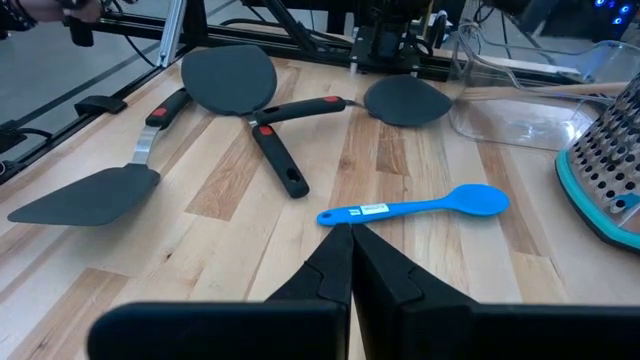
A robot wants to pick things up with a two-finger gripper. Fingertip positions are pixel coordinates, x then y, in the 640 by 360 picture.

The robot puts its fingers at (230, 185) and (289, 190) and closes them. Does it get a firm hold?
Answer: No

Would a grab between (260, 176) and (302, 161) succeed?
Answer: Yes

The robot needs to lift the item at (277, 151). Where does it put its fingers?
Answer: [[243, 145], [295, 149]]

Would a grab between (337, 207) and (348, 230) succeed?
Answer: No

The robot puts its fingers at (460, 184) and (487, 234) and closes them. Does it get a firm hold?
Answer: No

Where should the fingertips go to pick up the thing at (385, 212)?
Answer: [[428, 187], [441, 233]]

